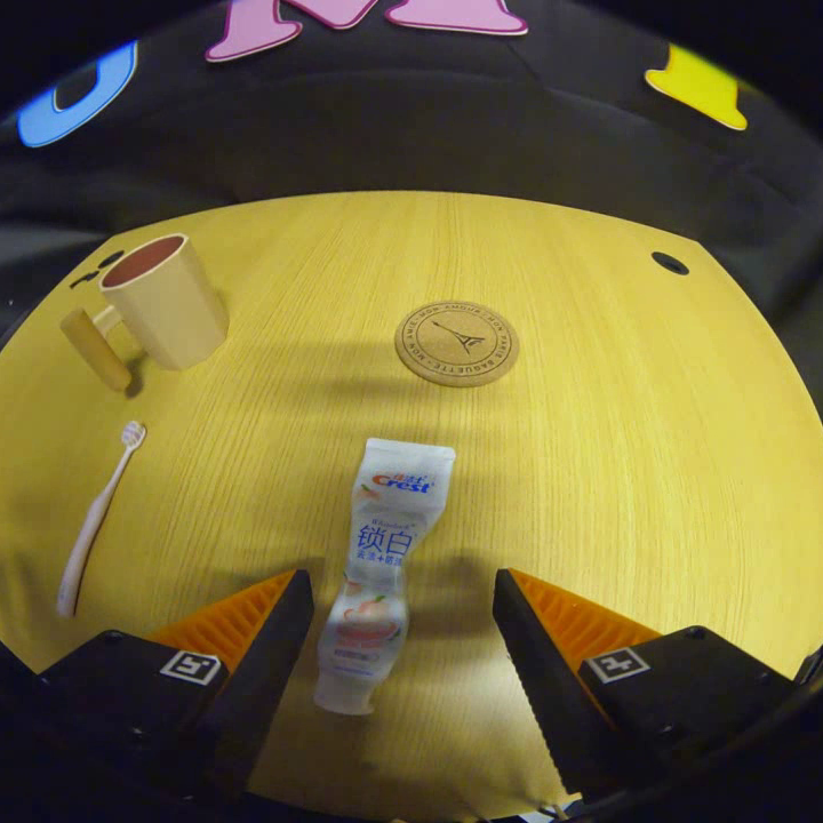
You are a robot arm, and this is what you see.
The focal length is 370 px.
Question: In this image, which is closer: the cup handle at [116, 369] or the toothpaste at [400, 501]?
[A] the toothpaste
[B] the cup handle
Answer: A

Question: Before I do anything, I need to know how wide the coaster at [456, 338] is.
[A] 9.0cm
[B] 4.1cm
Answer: A

